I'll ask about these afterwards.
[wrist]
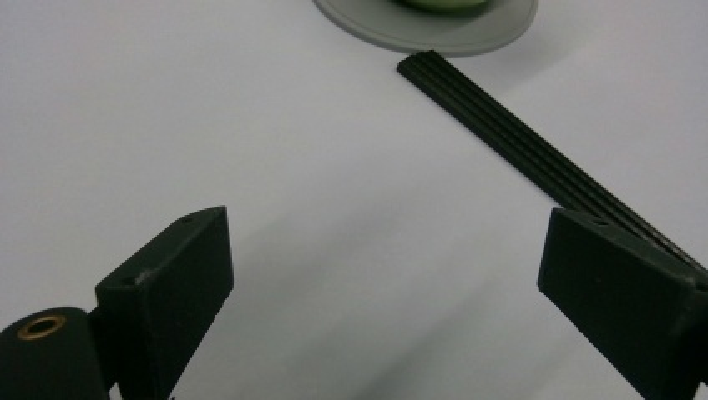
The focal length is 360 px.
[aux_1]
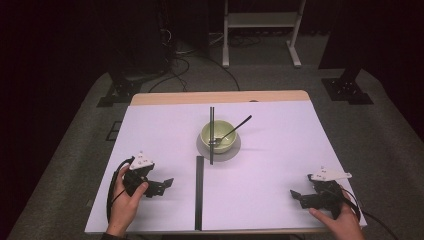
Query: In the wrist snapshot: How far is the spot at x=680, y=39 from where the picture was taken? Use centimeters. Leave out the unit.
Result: 23.7
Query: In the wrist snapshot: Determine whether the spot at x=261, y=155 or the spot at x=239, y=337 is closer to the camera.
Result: spot at x=239, y=337
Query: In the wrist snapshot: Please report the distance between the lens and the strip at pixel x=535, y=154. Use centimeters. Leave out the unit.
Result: 17.8
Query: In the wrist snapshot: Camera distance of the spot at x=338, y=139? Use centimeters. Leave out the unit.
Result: 17.9
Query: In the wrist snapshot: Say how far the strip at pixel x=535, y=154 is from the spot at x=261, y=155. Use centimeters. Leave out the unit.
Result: 13.4
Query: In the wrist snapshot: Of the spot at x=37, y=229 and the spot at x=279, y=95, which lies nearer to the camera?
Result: spot at x=37, y=229
